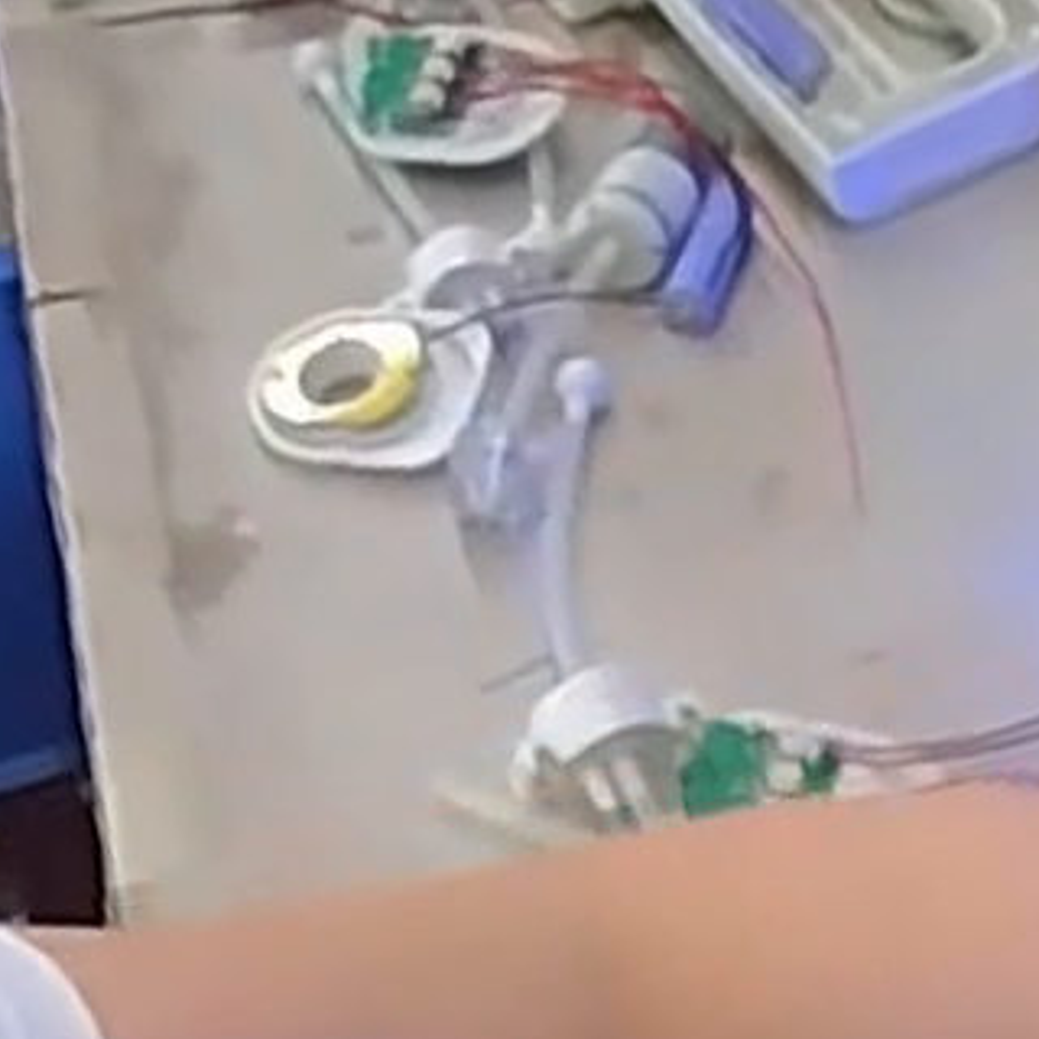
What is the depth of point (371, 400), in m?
0.598
